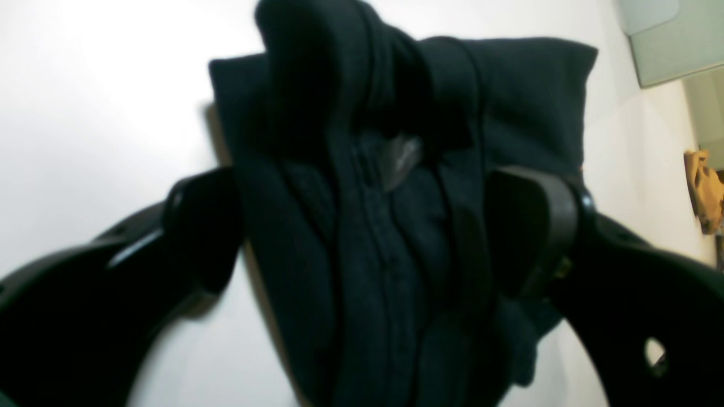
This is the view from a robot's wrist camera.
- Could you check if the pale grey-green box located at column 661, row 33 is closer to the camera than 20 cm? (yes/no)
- No.
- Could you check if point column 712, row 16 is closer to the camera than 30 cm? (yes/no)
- No.
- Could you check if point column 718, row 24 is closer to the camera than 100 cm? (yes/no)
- Yes.
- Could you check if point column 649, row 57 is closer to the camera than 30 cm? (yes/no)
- No.
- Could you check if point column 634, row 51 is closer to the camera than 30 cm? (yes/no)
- No.
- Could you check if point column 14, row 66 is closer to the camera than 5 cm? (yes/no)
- No.
